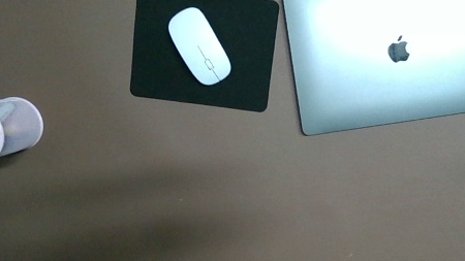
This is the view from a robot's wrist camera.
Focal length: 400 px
If you packed items into a bag while scanning the picture left to right, would the white mouse go in after the silver-grey laptop?
Answer:
No
If the silver-grey laptop and the white mouse were each laid flat in a case, which would need the longer case, the silver-grey laptop or the white mouse?
Answer:
The silver-grey laptop
Supposing the image were spun a quarter turn four times, would the white mouse lie to the right or left of the silver-grey laptop?
Answer:
Left
If the silver-grey laptop rested centered on top of the white mouse, would it hide the white mouse from a camera looking straight down?
Answer:
Yes
